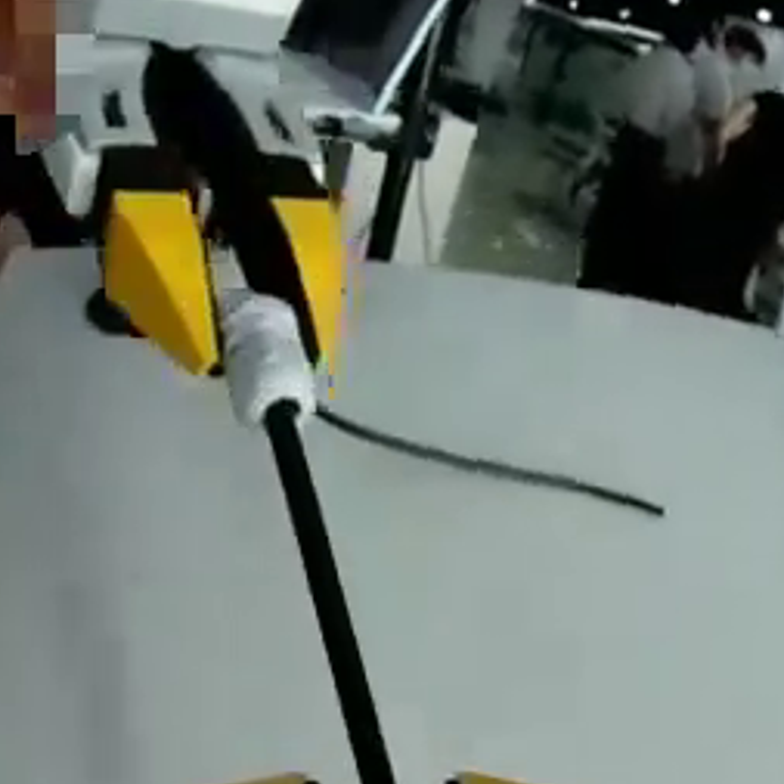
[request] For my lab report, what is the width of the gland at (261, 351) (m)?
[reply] Somewhere near 0.018 m.
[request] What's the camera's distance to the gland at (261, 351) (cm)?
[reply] Close to 14.3 cm.
